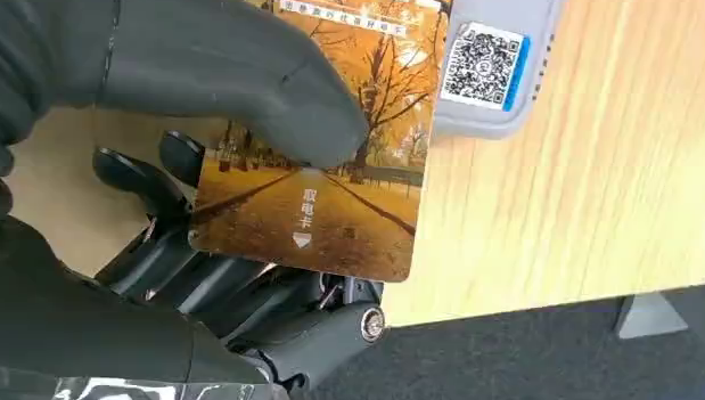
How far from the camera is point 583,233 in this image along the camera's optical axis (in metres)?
0.206

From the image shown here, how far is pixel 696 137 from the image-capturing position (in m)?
0.205

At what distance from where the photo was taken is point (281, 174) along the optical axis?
0.396 ft

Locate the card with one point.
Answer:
(390, 146)

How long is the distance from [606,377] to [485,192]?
157.1 centimetres

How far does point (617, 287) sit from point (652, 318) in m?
1.433

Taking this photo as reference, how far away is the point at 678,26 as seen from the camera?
18.4 centimetres

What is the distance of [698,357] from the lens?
5.123 ft

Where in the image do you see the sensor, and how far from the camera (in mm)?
(514,32), 136 mm

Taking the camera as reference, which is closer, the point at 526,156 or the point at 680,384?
the point at 526,156

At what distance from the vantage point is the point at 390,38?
0.384 ft

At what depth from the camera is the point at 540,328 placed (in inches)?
51.84

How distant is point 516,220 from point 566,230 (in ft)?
0.084

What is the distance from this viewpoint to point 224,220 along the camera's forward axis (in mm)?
120

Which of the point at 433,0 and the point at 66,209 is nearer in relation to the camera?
the point at 433,0

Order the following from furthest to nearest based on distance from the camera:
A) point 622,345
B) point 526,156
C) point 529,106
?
point 622,345
point 526,156
point 529,106

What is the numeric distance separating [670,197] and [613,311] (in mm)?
1346

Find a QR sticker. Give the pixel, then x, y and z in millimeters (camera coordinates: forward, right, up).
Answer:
[482, 65], at (137, 36, 37)

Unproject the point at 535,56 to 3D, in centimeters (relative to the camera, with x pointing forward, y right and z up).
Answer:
(14.1, 5.2, 4.1)

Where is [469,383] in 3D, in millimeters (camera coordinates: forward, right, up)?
(1309, 313, -491)
